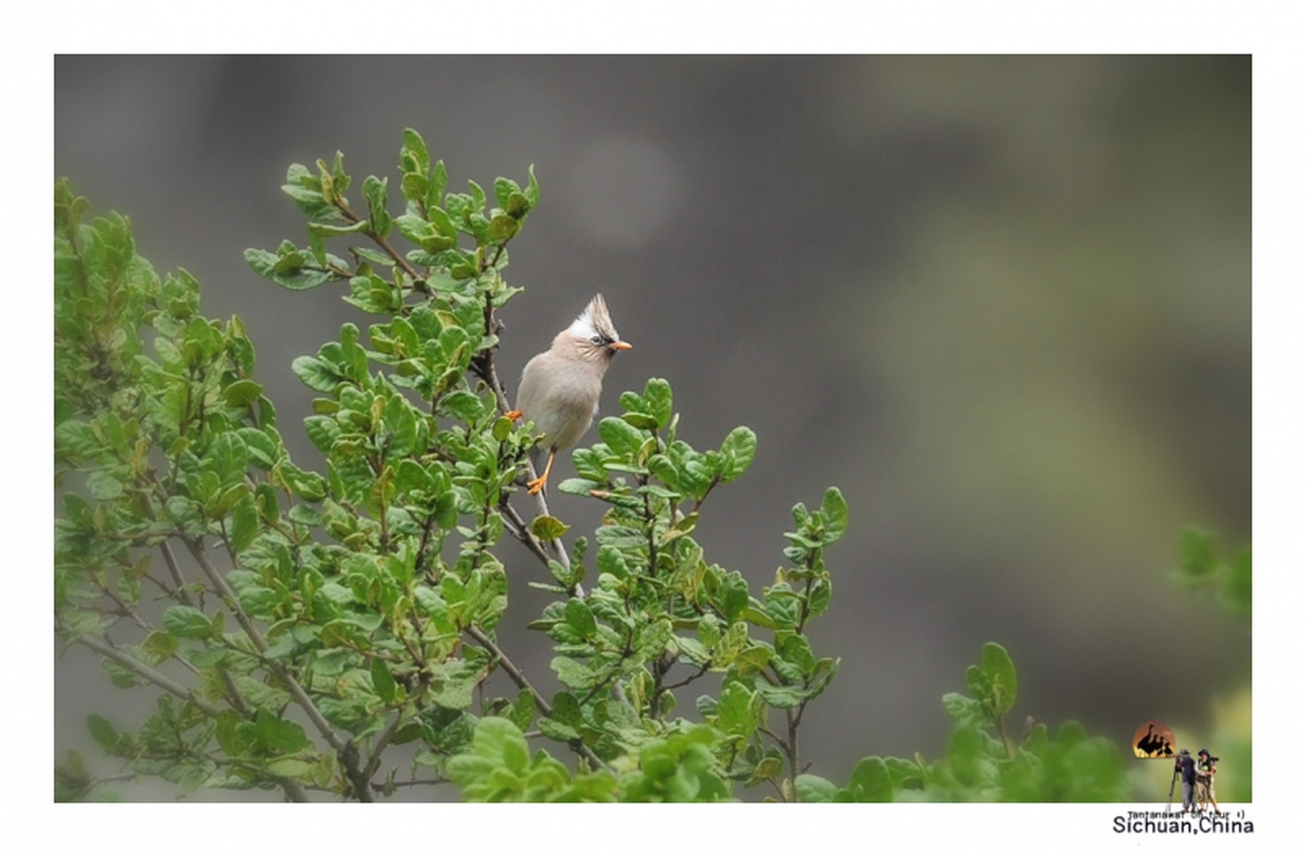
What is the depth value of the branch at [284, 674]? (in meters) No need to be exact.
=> 0.95 m
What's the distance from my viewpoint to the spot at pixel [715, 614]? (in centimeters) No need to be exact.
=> 98 cm
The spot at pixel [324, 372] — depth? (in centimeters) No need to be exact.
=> 97 cm
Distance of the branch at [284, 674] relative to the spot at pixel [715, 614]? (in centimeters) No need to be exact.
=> 21 cm
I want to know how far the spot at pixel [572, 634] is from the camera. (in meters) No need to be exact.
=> 0.93 m
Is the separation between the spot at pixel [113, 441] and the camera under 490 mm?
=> no
